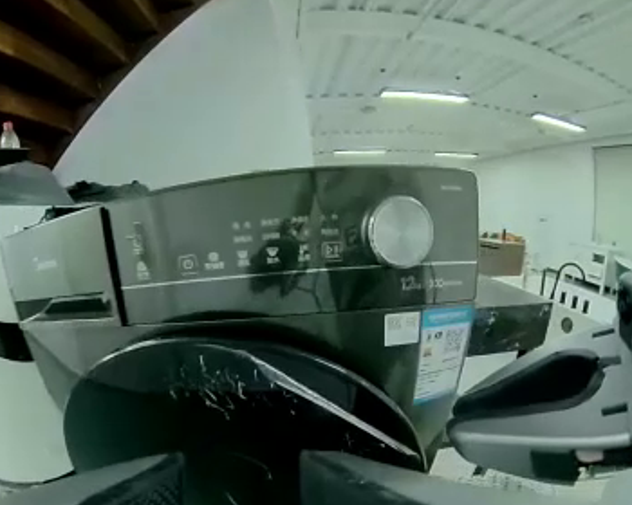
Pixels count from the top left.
From the viewpoint of this photo, the door seen at 241,408 is 216 millimeters away.
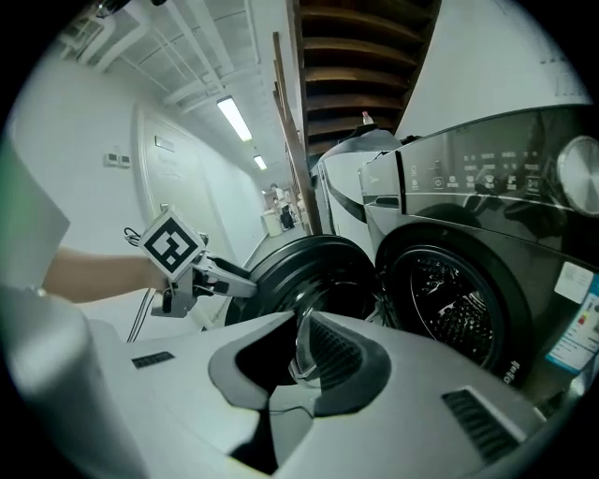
From the viewpoint of this photo, the spot at 216,186 is 2093 millimeters away.
